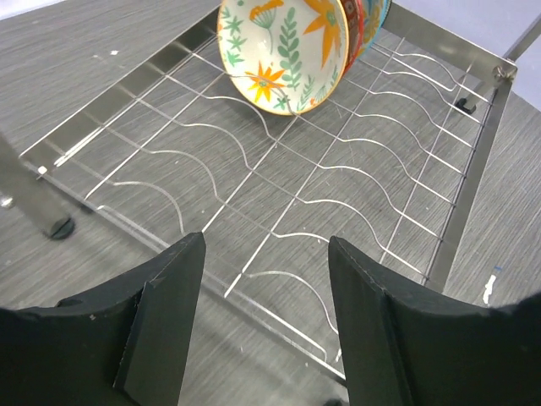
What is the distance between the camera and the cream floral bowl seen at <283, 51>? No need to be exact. The depth is 29 cm.
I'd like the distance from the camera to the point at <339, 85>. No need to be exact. Looks like 40 cm.
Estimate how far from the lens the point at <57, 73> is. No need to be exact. Approximately 34 cm.
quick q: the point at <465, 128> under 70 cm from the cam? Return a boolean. true
